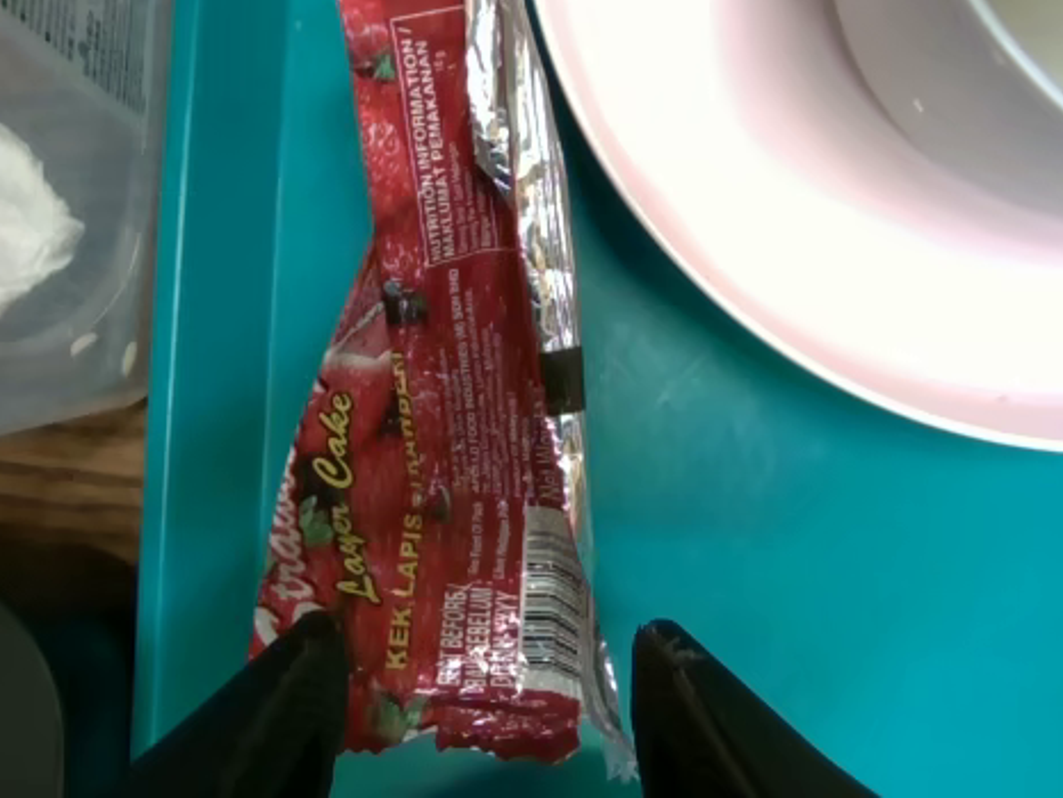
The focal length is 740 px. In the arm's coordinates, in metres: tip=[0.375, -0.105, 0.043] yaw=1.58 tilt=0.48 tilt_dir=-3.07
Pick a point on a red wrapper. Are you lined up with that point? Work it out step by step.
Red wrapper: at (423, 543)
Going straight down, the gripper lands at: (493, 584)
Offset right in the picture ~ -0.013 m
Offset up in the picture ~ 0.007 m
Picture right, in the arm's axes = (cos(yaw), sin(yaw)) = (cos(1.58), sin(1.58)) = (-0.009, 1.000)
Picture up, in the arm's axes = (-sin(yaw), cos(yaw)) = (-1.000, -0.009)
Move = offset right * picture right + offset up * picture up = -0.013 * (-0.009, 1.000) + 0.007 * (-1.000, -0.009) = (-0.007, -0.013) m
Target = tip + move = (0.375, -0.105) + (-0.007, -0.013) = (0.368, -0.118) m
Length of the move = sqrt((-0.007)**2 + (-0.013)**2) = 0.015 m
Lined up (within 0.02 m)? 0.015 < 0.02, so yes
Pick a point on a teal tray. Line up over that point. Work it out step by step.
Teal tray: at (950, 589)
Going straight down, the gripper lands at: (493, 584)
Offset right in the picture ~ 0.086 m
Offset up in the picture ~ -0.002 m
Picture right, in the arm's axes = (cos(yaw), sin(yaw)) = (cos(1.58), sin(1.58)) = (-0.009, 1.000)
Picture up, in the arm's axes = (-sin(yaw), cos(yaw)) = (-1.000, -0.009)
Move = offset right * picture right + offset up * picture up = 0.086 * (-0.009, 1.000) + (-0.002) * (-1.000, -0.009) = (0.001, 0.086) m
Target = tip + move = (0.375, -0.105) + (0.001, 0.086) = (0.376, -0.019) m
Length of the move = sqrt(0.001**2 + 0.086**2) = 0.086 m
Lined up already (within 0.02 m)? 0.086 >= 0.02, so no
